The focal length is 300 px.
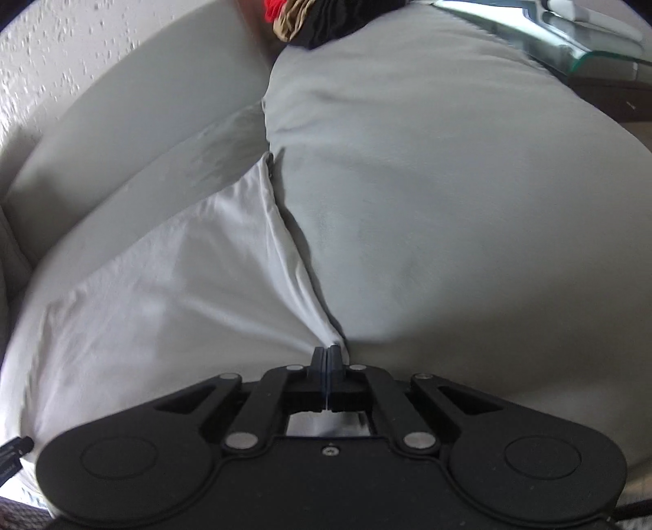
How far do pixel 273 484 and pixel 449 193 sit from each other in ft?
0.432

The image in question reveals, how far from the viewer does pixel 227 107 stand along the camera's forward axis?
45.8 cm

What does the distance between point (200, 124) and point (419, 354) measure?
551mm

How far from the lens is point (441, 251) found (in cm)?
12.1

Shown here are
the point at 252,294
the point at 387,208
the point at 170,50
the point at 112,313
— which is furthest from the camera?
the point at 170,50

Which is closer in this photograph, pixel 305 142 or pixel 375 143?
pixel 375 143

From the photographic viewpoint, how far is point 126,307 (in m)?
0.252

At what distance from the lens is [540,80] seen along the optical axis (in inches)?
4.99

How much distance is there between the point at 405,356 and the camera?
12.0cm

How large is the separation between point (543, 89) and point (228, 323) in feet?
0.839

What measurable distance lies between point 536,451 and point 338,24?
433 millimetres

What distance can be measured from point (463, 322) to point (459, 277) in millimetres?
18

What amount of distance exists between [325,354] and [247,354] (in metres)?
0.078

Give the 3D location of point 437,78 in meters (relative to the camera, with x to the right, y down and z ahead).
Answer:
(0.074, -0.143, 0.168)

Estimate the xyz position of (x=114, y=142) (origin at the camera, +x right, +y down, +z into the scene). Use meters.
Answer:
(-0.455, -0.292, 0.461)

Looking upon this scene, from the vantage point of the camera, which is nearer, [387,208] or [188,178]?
[387,208]

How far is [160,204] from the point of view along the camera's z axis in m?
0.360

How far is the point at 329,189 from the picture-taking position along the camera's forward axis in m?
0.190

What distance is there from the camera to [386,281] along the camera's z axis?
0.134 m

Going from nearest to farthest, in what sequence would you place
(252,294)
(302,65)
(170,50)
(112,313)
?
(252,294), (112,313), (302,65), (170,50)

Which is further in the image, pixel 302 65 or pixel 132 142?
pixel 132 142

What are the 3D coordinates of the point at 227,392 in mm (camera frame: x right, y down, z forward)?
(-29, 31, 77)

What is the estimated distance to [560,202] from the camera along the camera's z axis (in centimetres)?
9.5
